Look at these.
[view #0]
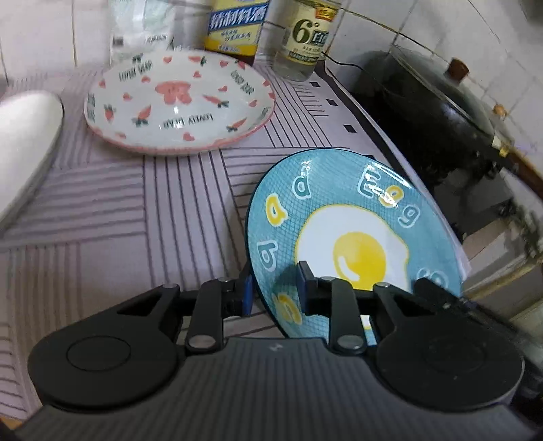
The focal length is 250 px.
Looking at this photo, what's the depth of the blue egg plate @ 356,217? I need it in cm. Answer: 21
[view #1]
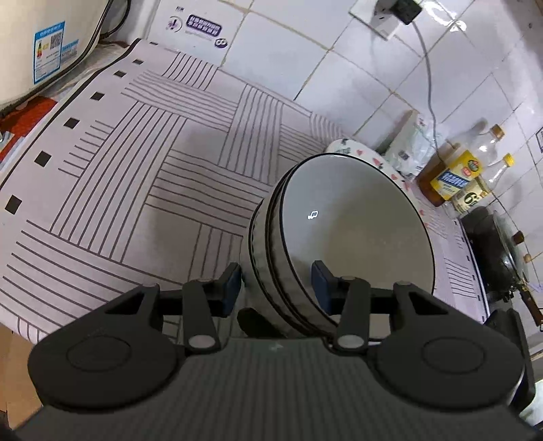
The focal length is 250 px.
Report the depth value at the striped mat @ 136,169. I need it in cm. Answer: 22
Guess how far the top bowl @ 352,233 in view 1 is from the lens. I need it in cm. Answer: 19
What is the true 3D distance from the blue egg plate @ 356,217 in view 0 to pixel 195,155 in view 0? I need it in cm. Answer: 15
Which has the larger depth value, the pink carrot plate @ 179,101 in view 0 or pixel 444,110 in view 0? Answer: pixel 444,110 in view 0
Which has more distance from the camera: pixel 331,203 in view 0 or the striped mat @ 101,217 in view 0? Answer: pixel 331,203 in view 0
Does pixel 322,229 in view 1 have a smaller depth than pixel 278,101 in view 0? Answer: Yes.
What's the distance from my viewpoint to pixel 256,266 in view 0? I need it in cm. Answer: 15
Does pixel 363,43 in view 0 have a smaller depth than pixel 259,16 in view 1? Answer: No.
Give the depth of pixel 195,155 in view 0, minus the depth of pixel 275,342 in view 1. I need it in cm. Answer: 16
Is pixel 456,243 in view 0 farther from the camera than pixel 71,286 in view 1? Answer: Yes.
